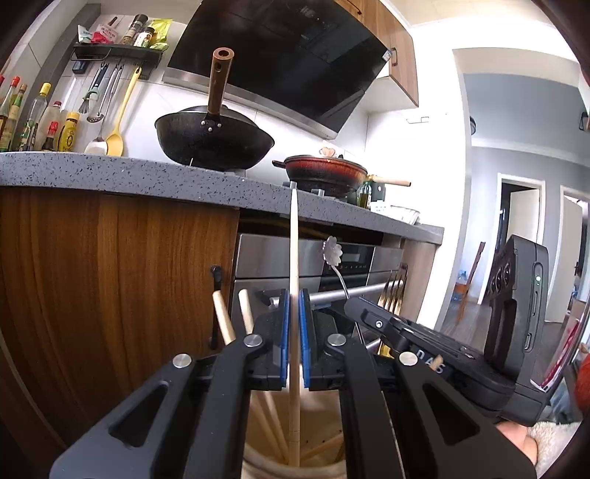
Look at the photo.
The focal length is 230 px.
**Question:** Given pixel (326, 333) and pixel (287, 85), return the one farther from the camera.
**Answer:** pixel (287, 85)

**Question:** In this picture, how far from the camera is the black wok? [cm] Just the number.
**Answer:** 45.9

